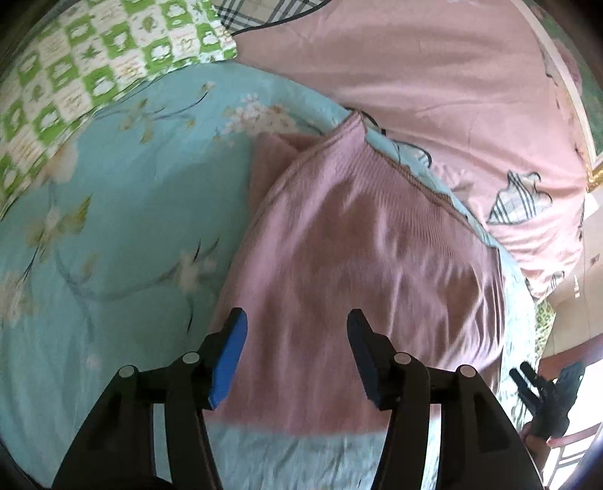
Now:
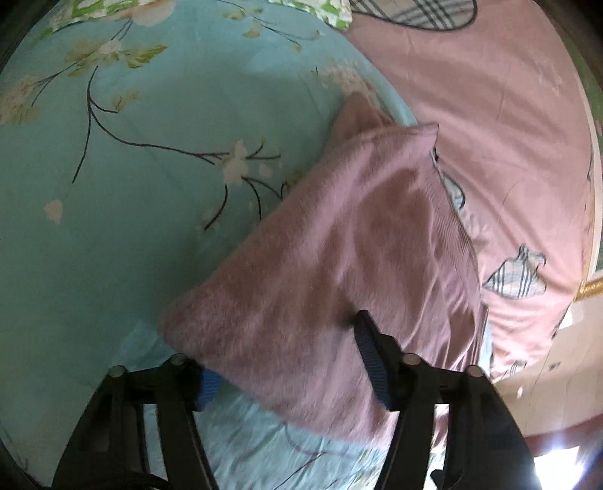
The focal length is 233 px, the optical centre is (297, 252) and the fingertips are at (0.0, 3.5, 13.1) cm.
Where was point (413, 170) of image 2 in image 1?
[346, 178]
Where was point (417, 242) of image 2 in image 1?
[365, 258]
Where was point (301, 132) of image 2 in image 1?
[224, 210]
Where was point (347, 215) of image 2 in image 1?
[282, 273]
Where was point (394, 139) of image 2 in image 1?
[309, 168]
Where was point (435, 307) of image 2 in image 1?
[413, 299]
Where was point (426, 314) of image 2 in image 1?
[401, 313]
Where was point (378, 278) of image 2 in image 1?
[328, 314]
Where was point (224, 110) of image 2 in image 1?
[159, 231]
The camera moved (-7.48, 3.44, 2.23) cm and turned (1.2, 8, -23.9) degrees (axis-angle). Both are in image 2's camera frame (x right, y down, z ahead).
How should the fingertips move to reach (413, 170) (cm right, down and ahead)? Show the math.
Same point in image 1: (346, 178)
Lens distortion: too large to triangulate
Depth by eye ≈ 20.4 cm
Right of the camera ≈ 11.7 cm
Down from the camera ≈ -8.3 cm
From the fingertips = (right, down, depth) - fingertips = (11.7, -8.3, 20.4) - (0.0, 3.5, 13.1) = (11.7, -11.8, 7.3) cm
Between the fingers? no
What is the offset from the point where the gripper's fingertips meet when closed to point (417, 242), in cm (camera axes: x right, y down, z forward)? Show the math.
Same point in image 1: (365, 258)
Lens distortion: too large to triangulate
Depth by eye ≈ 18.0 cm
Right of the camera ≈ 10.3 cm
Down from the camera ≈ -0.8 cm
From the fingertips = (right, down, depth) - fingertips = (10.3, -0.8, 18.0) - (0.0, 3.5, 13.1) = (10.3, -4.3, 4.9) cm
Between the fingers? no
